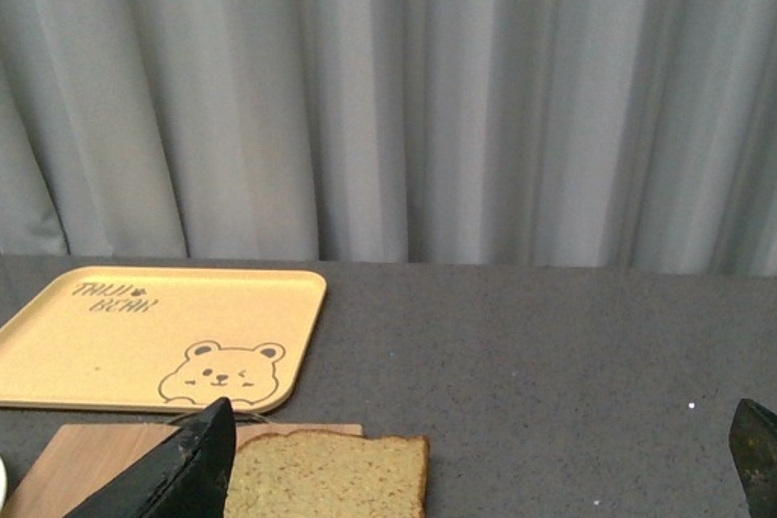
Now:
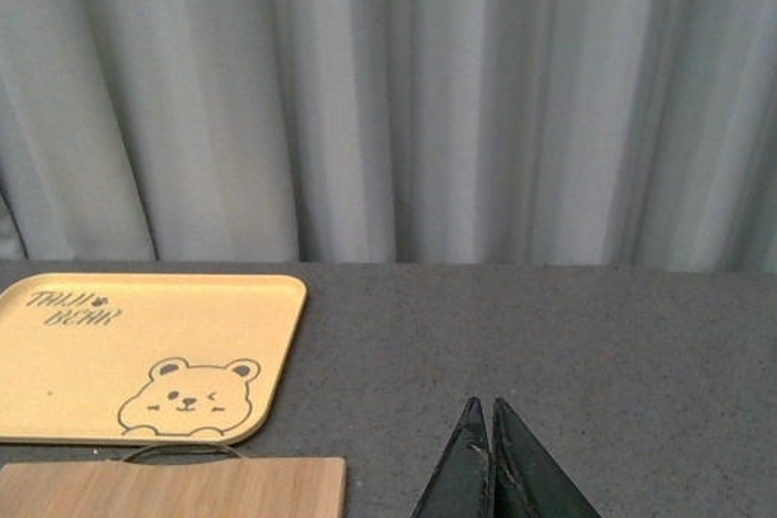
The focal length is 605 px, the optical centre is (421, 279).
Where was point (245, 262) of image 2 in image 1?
[269, 259]
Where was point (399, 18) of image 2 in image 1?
[415, 39]
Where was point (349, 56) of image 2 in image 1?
[370, 72]
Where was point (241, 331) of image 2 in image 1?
[267, 319]
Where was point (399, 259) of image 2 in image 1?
[411, 259]
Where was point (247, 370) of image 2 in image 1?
[273, 352]
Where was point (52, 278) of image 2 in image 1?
[94, 271]
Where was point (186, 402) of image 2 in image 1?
[219, 378]
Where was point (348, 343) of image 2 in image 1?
[364, 331]
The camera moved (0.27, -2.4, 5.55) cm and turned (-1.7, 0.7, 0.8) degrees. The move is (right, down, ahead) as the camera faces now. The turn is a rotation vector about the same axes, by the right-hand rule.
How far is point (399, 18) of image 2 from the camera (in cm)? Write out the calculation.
Same point in image 1: (415, 39)
Lens distortion: small
Without the rotation = (415, 39) rotated by (1.7, -0.7, -0.8) degrees = (404, 18)
Disparity in x = 404 - 399 = 5 px, too small to triangulate
Depth by eye ≈ 58.2 cm
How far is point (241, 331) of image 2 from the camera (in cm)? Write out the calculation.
Same point in image 1: (267, 319)
Lens distortion: small
Without the rotation = (267, 319) rotated by (1.7, -0.7, -0.8) degrees = (260, 303)
Disparity in y = 303 - 331 = -28 px
Pixels from centre = 303 - 279 = 24 px
Depth = (focal length · move down - pixels from centre · move ahead) / disparity = (605 · (-2.4) - 24 · 5.55) / (-28) = (-1452 - 133.2) / (-28) = -1585.2 / (-28) = 56.6 cm
